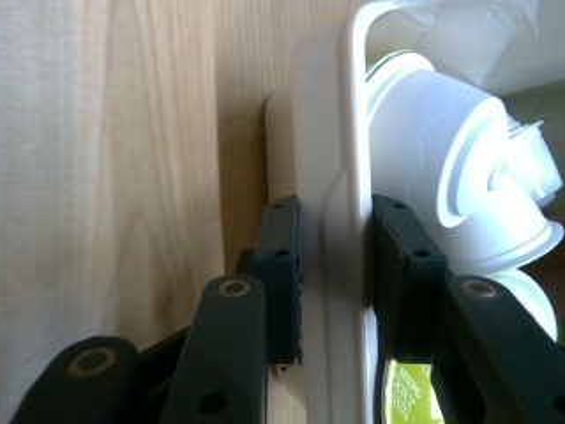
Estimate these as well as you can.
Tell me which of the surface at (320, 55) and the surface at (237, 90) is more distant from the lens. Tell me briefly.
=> I think the surface at (237, 90).
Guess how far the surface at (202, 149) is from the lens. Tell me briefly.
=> Around 125 mm.
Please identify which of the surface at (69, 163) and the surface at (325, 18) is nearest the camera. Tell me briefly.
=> The surface at (69, 163) is closer to the camera.
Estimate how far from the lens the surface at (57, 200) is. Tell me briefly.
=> It's 86 mm away.
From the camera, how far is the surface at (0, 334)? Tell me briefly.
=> Looks like 76 mm.
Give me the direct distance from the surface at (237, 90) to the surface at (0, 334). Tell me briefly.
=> That's roughly 101 mm.
